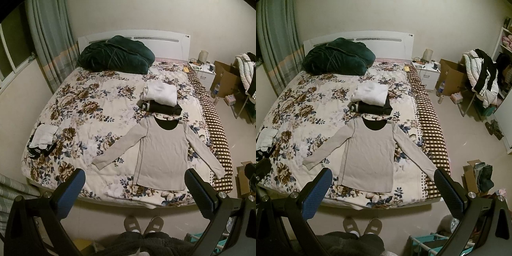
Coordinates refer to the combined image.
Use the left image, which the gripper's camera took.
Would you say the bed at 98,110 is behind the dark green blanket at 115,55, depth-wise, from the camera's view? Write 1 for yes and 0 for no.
0
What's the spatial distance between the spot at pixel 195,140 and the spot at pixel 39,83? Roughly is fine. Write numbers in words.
one hundred sixty-two centimetres
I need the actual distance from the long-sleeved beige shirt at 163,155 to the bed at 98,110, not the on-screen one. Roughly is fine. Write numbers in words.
fifty-seven centimetres
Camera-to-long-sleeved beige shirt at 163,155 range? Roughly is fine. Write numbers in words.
sixty-five centimetres
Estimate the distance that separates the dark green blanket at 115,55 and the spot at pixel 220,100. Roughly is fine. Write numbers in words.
one hundred seventy-one centimetres
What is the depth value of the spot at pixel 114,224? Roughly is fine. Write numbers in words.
seventy-four centimetres
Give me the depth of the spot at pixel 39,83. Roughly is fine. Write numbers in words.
one hundred four centimetres
